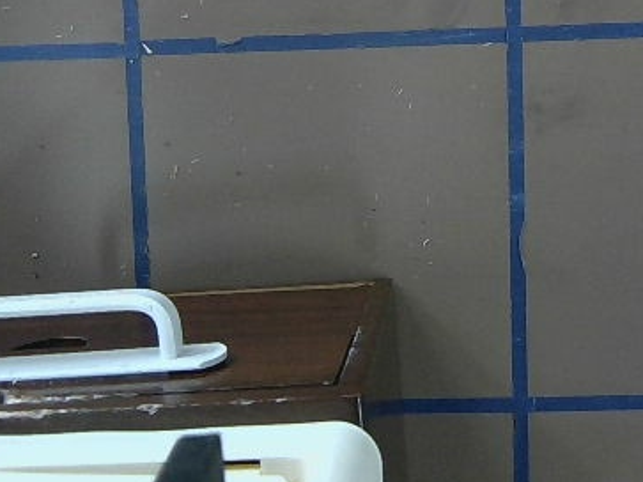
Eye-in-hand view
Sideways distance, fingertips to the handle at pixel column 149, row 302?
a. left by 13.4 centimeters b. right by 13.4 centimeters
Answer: a
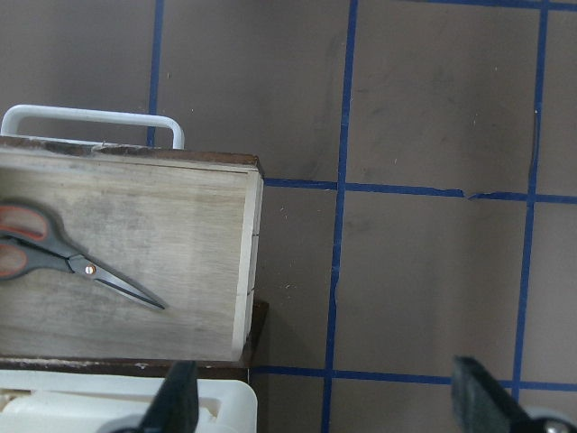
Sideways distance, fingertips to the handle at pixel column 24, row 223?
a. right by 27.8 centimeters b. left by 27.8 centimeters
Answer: b
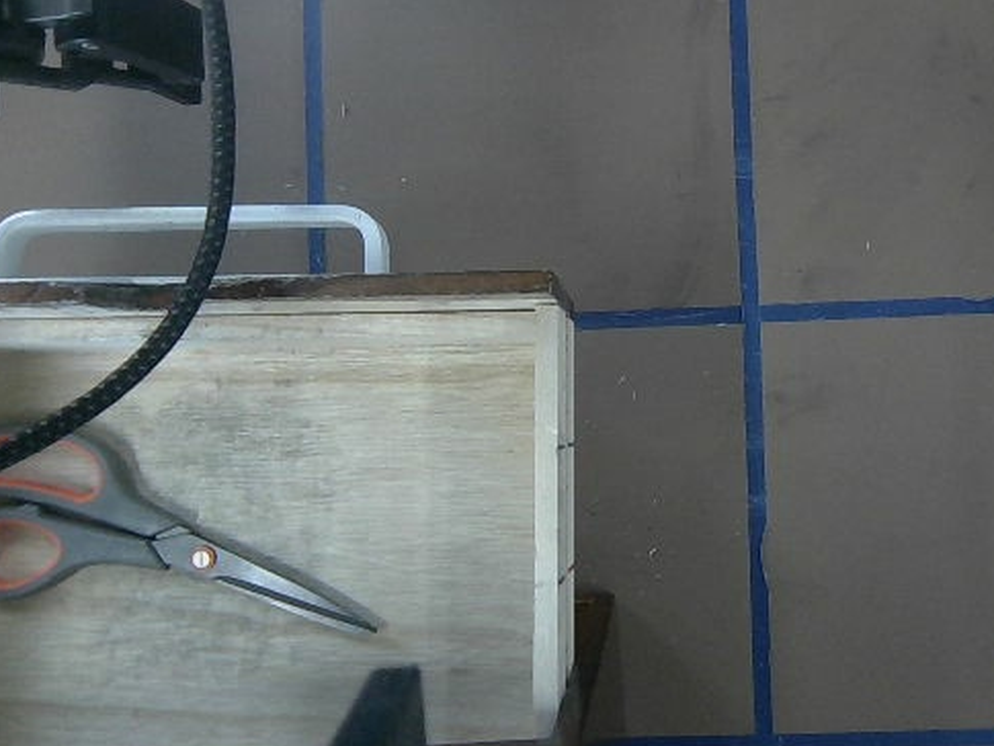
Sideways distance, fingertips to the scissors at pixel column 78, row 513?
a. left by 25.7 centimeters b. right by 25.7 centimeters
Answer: a
